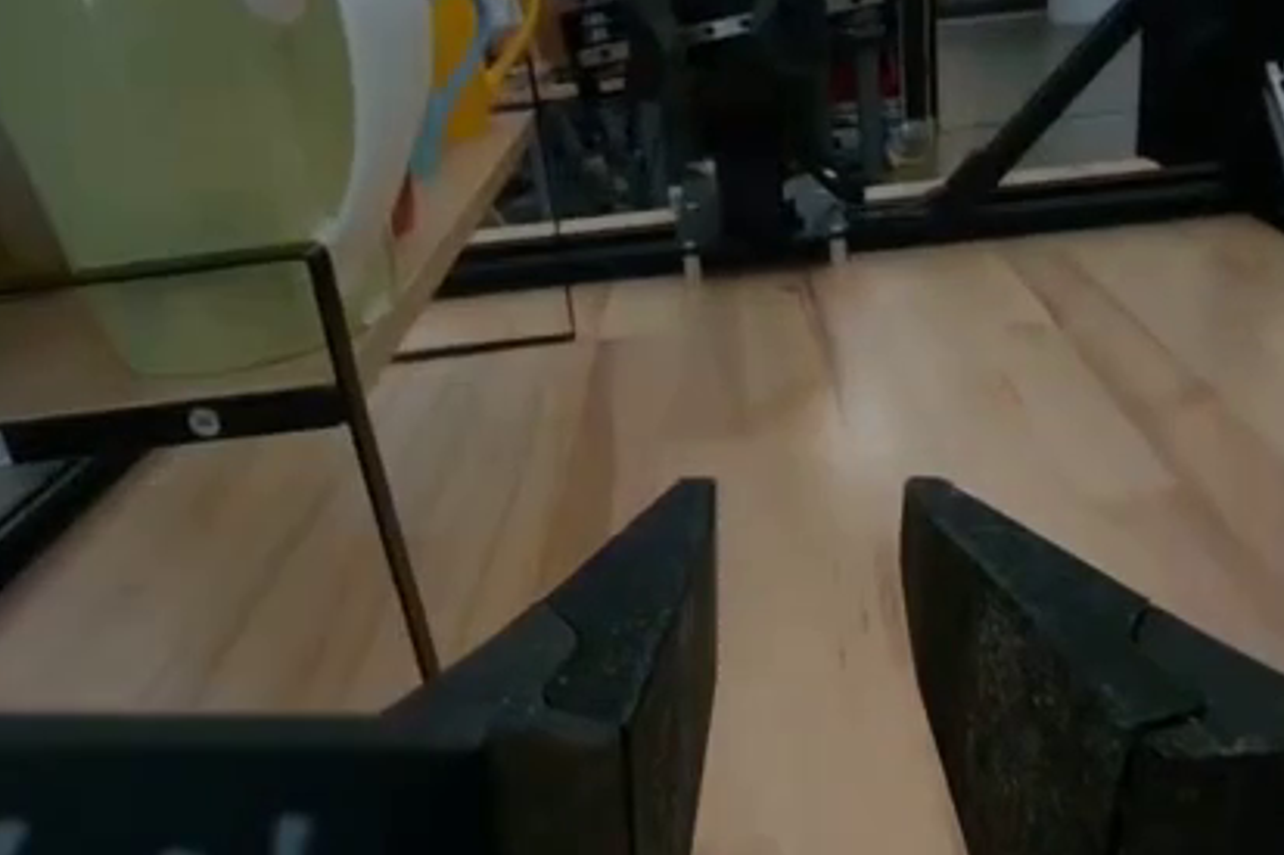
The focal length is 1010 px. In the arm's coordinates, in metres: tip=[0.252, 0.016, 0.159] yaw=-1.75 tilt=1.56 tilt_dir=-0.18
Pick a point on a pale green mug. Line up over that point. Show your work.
Pale green mug: at (153, 85)
Going straight down, the gripper lands: below the picture
Gap right in the picture ≈ -0.139 m
Gap up in the picture ≈ 0.141 m
Picture right, in the arm's axes = (cos(yaw), sin(yaw)) = (cos(-1.75), sin(-1.75)) = (-0.178, -0.984)
Picture up, in the arm's axes = (-sin(yaw), cos(yaw)) = (0.984, -0.178)
Move = gap right × picture right + gap up × picture up = -0.139 × (-0.178, -0.984) + 0.141 × (0.984, -0.178) = (0.163, 0.112) m
Goal = tip + move = (0.252, 0.016) + (0.163, 0.112) = (0.415, 0.128) m
Distance to move = √(0.163² + 0.112²) = 0.198 m
Lined up before the move (within 0.02 m)? 0.198 ≥ 0.02, so no
